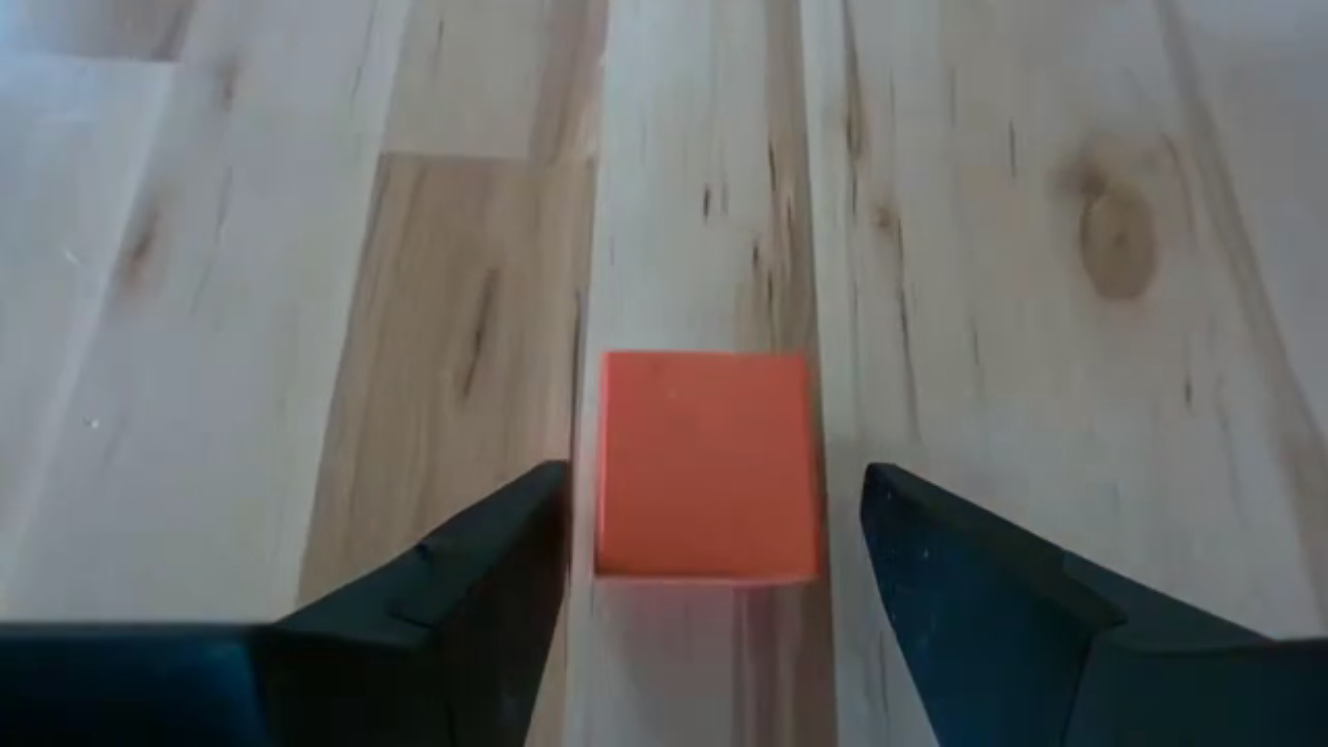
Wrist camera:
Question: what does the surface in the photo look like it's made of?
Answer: pale wood planks

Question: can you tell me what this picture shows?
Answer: a red-orange cube sits on a pale wooden surface between the two dark jaws of a gripper.

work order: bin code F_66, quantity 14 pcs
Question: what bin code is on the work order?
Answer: the bin code is F_66.

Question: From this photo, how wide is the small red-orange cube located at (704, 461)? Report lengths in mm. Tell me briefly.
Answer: Approximately 30 millimetres.

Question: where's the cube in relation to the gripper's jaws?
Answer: the cube is between the two dark jaws, on the wooden surface.

